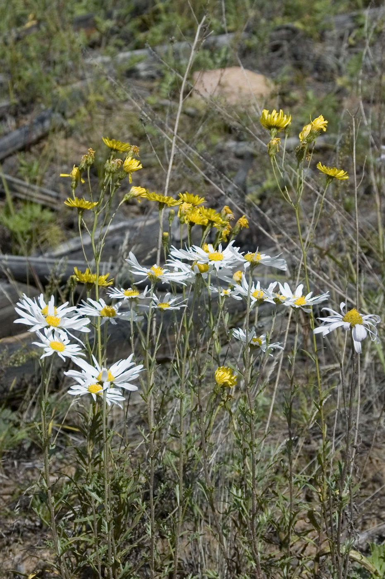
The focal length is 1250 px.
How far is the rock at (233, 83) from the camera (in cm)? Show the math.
Edges: (194, 88), (273, 84)
Physical size: about 30.1 cm
Apparent size = sqrt((273 - 194)^2 + (88 - 84)^2) = 79 px
Depth = focal length * physical size / apparent size = 1250 * 30.1 / 79 = 476.3 cm
